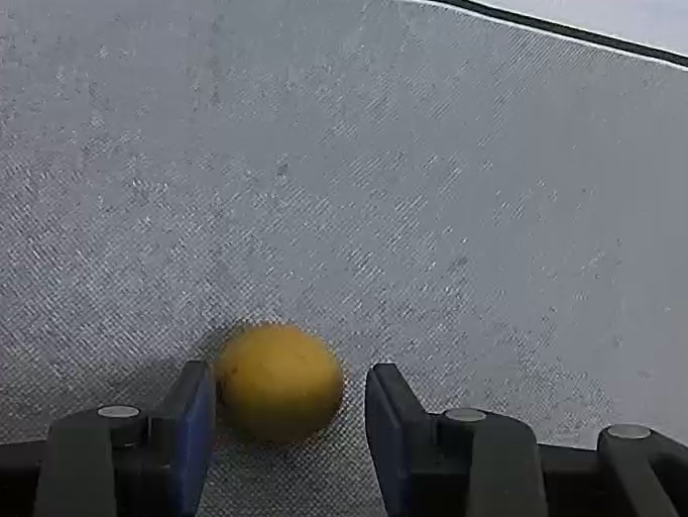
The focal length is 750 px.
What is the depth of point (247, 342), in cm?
16.7
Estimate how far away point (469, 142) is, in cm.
24.0
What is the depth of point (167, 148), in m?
0.205
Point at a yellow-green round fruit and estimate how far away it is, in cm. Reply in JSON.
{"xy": [277, 378], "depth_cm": 16.1}
